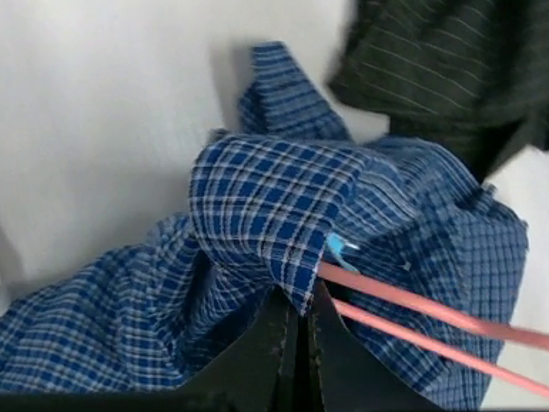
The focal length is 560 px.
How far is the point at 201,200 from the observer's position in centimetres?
14.7

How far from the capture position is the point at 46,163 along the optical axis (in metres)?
0.286

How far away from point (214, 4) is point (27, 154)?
0.132 metres

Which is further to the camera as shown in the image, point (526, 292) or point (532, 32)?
point (526, 292)

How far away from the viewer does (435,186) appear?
0.326 metres

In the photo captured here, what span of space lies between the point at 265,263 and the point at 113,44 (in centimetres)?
21.1

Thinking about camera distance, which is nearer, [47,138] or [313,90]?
[47,138]

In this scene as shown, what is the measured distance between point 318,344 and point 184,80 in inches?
9.61

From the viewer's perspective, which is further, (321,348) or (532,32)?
(532,32)

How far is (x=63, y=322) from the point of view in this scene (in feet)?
0.816

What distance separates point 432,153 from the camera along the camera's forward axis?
350mm

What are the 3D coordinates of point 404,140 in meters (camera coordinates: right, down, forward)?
(0.082, -0.041, 0.352)

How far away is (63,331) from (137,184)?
9.2 cm

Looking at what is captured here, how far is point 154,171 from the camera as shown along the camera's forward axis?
311 mm

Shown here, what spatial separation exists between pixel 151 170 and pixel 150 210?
0.022 meters

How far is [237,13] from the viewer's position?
1.082 feet

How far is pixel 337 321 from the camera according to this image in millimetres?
114

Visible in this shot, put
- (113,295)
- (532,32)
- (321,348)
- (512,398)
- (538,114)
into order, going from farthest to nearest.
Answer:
(512,398)
(538,114)
(532,32)
(113,295)
(321,348)

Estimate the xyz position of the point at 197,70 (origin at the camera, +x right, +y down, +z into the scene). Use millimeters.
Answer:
(-43, -76, 320)

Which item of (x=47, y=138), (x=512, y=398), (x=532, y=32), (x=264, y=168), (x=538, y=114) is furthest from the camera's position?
(x=512, y=398)

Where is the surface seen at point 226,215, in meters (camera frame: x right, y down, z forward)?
(-0.012, 0.003, 0.141)

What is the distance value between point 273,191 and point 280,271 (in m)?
0.021

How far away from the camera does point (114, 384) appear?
0.786 ft
